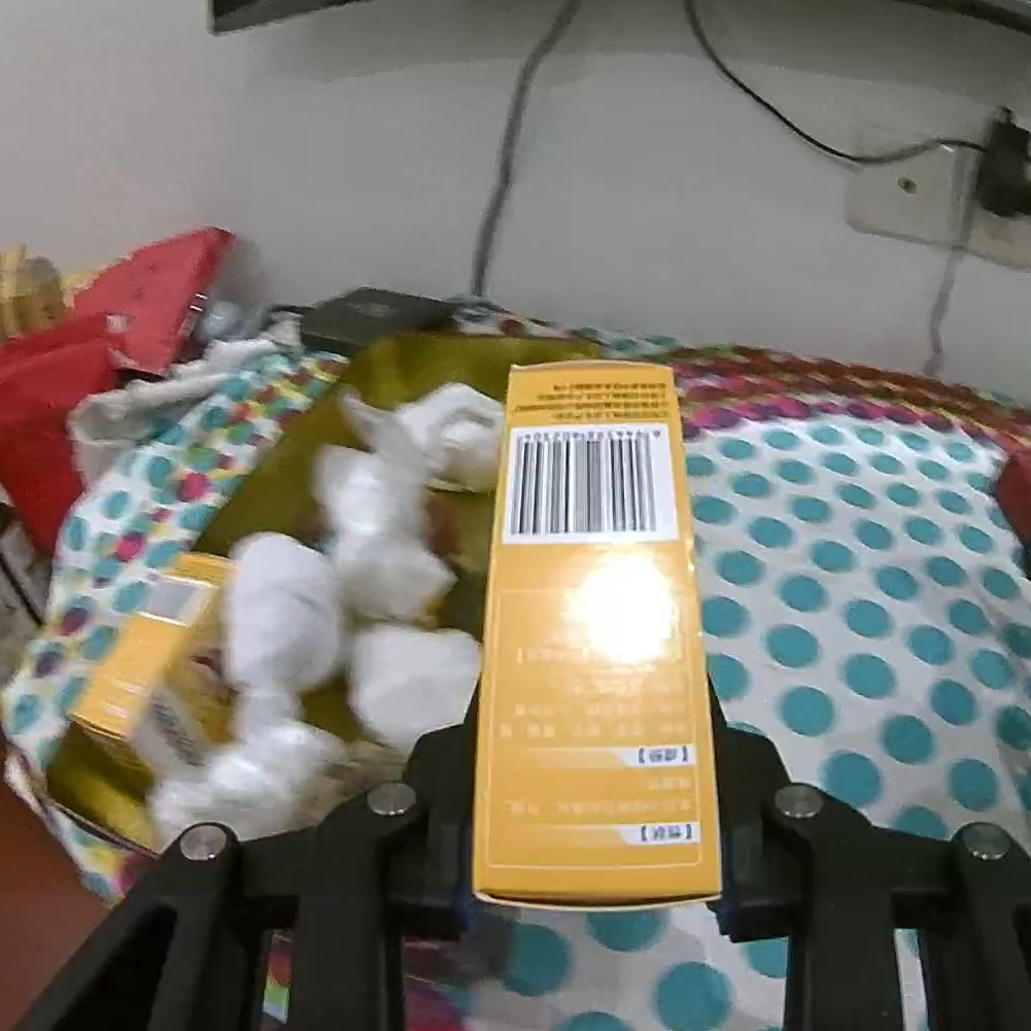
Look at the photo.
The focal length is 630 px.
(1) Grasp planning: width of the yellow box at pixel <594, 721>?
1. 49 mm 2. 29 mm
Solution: 2.
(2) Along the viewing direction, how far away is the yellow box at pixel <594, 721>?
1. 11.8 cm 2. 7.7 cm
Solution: 2.
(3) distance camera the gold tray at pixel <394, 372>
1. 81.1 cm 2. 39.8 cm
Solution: 2.
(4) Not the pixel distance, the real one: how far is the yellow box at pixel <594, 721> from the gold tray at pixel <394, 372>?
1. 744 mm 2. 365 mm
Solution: 2.
